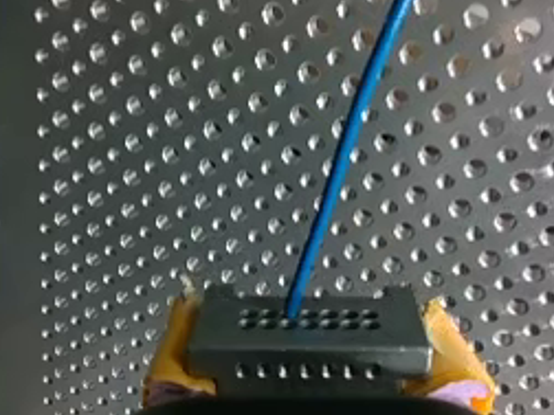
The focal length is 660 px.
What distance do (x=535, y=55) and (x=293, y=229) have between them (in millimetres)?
135

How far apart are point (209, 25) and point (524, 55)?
0.432 feet

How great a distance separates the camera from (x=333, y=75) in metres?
0.28

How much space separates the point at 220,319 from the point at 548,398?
25.7cm

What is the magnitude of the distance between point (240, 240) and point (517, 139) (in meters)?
0.14

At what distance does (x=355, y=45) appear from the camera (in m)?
0.28

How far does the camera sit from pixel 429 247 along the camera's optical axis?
1.004 ft

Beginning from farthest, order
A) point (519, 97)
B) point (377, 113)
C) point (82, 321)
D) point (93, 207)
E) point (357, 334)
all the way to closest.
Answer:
point (82, 321) > point (93, 207) > point (377, 113) > point (519, 97) > point (357, 334)

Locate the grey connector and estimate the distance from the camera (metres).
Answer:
(311, 330), 0.118 metres

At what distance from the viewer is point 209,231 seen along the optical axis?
34.3cm

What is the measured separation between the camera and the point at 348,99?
0.942 feet

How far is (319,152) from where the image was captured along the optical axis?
0.30m

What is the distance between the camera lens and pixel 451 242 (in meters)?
0.30

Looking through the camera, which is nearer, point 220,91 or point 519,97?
point 519,97

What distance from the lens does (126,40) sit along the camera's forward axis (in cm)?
30.9

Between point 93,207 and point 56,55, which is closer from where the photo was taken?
point 56,55

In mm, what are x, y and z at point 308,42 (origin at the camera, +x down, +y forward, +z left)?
(-69, 282, -14)

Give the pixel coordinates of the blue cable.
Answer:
(344,152)

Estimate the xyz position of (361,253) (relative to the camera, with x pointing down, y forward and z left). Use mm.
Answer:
(23, 320, -41)
